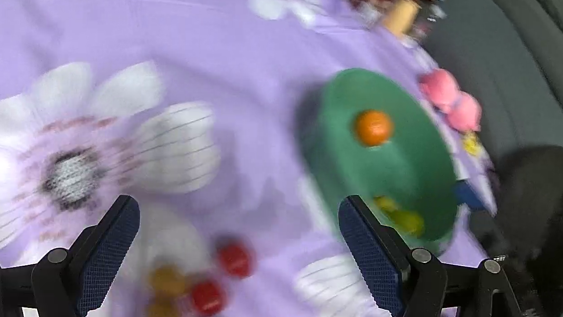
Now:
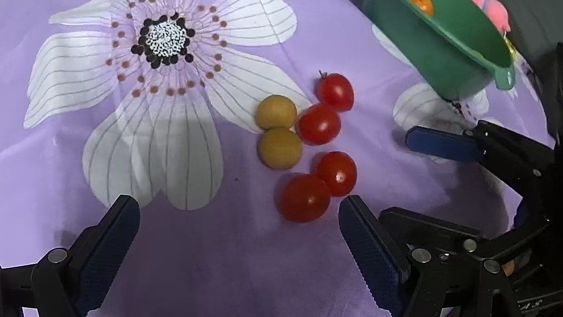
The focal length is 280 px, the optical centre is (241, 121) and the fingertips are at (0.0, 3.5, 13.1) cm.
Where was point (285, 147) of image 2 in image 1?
out of view
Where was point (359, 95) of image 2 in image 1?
[264, 257]
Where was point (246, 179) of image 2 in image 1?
out of view
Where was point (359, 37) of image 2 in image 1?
[282, 187]
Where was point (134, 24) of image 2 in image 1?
[46, 156]
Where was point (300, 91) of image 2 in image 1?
[200, 252]
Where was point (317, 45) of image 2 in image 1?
[233, 193]
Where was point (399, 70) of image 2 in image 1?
[316, 238]
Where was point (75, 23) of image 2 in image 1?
out of view
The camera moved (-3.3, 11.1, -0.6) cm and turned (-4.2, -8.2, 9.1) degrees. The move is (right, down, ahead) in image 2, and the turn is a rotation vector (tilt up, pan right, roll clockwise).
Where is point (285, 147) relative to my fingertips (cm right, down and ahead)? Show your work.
Match in image 1: out of view, so can't triangulate
Depth: about 16.6 cm
Right of the camera = (x - centre x) * depth / focal length = (285 - 241) * 16.6 / 280 = 2.6 cm
Down from the camera = (y - centre y) * depth / focal length = (147 - 121) * 16.6 / 280 = 1.5 cm
From the fingertips = (right, down, depth) - fingertips = (2.6, 1.5, 16.6) - (0.0, 3.5, 13.1) = (2.6, -2.0, 3.5) cm
If I closed now, would that point be between the fingertips? no
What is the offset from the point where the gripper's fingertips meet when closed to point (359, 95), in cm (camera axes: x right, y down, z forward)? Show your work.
Match in image 1: (264, 257)
Lens distortion: too large to triangulate
Depth: about 21.7 cm
Right of the camera: about 9.8 cm
Down from the camera: about -2.2 cm
From the fingertips = (right, down, depth) - fingertips = (9.8, -2.2, 21.7) - (0.0, 3.5, 13.1) = (9.8, -5.7, 8.6) cm
If I closed now, would that point be between the fingertips? no
